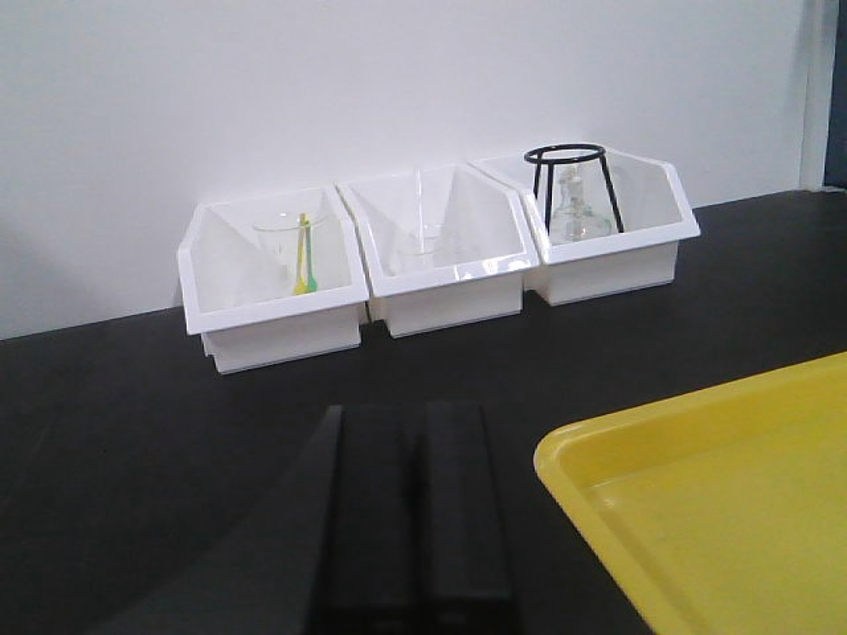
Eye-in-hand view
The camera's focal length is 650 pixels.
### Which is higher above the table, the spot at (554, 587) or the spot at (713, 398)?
The spot at (554, 587).

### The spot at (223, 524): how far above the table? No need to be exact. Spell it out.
Zero centimetres.

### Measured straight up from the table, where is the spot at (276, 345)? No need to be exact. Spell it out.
Two centimetres.

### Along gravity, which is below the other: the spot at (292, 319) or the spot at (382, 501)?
The spot at (292, 319).

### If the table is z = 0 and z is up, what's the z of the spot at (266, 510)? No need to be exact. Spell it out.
Twenty-one centimetres.

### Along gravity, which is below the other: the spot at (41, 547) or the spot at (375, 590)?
The spot at (41, 547).

